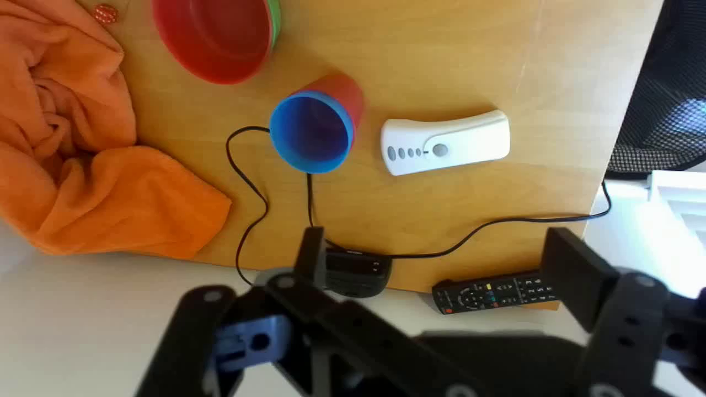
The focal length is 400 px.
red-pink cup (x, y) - 350,97
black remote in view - Yes
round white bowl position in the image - Round white bowl not visible
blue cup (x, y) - 312,132
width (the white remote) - 4.7 cm
